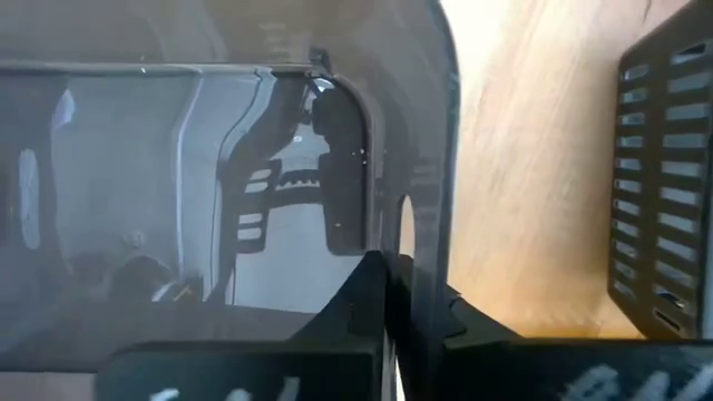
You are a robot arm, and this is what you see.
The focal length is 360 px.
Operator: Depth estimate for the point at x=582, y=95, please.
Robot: The camera depth at the point at x=582, y=95 is 12.8 cm.
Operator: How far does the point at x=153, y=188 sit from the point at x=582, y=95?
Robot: In the real scene, the point at x=582, y=95 and the point at x=153, y=188 are separated by 16.0 cm, point to point.
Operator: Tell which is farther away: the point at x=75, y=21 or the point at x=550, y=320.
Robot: For the point at x=75, y=21 versus the point at x=550, y=320, the deeper object is the point at x=550, y=320.
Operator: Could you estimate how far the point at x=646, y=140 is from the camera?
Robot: The range from the camera to the point at x=646, y=140 is 10.7 cm.
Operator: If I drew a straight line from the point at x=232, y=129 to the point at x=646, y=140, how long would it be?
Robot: The direct distance between the point at x=232, y=129 and the point at x=646, y=140 works out to 13.4 cm.
